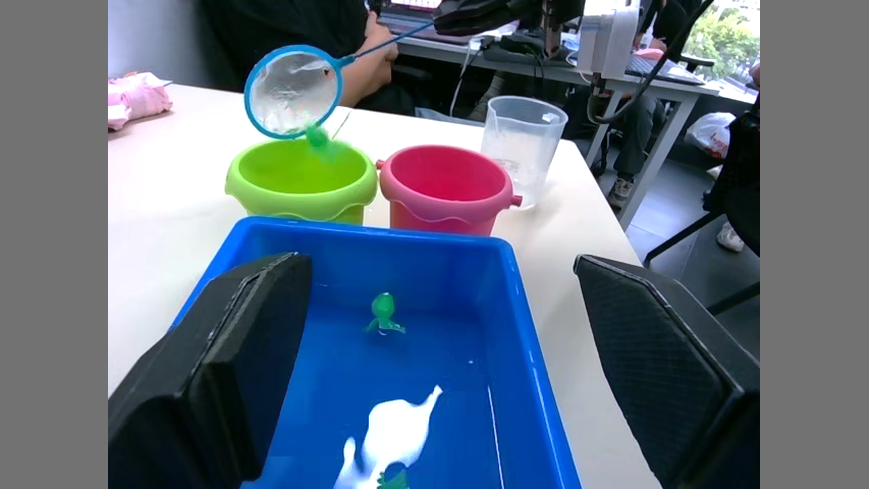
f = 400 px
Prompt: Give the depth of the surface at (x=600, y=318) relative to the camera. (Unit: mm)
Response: 88

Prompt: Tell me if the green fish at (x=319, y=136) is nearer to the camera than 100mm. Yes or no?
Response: No.

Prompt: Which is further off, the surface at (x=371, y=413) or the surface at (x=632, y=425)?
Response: surface at (x=371, y=413)

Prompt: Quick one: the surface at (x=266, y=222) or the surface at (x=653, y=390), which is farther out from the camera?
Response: surface at (x=266, y=222)

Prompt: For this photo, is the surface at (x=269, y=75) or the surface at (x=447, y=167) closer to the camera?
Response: surface at (x=269, y=75)

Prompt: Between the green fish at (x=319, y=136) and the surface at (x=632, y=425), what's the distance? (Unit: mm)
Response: 310

